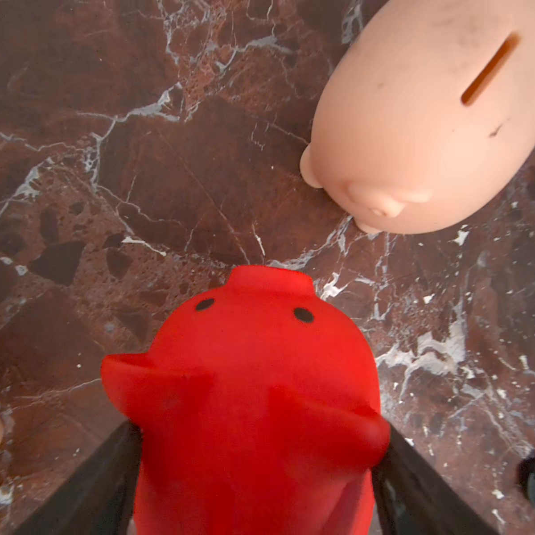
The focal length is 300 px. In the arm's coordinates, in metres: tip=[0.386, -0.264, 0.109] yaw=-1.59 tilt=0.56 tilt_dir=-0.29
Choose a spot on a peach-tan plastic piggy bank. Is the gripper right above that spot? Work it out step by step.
Peach-tan plastic piggy bank: at (453, 80)
Where the gripper would land: (253, 435)
Gap right in the image ≈ 0.072 m
Gap up in the image ≈ 0.113 m
Image right, in the arm's axes = (cos(yaw), sin(yaw)) = (cos(-1.59), sin(-1.59)) = (-0.019, -1.000)
Image up, in the arm's axes = (-sin(yaw), cos(yaw)) = (1.000, -0.019)
Move = gap right * image right + gap up * image up = 0.072 * (-0.019, -1.000) + 0.113 * (1.000, -0.019) = (0.112, -0.074) m
Goal = tip + move = (0.386, -0.264) + (0.112, -0.074) = (0.498, -0.338) m
Length of the move = sqrt(0.112^2 + (-0.074)^2) = 0.134 m
Lined up (within 0.02 m)? 0.134 >= 0.02, so no
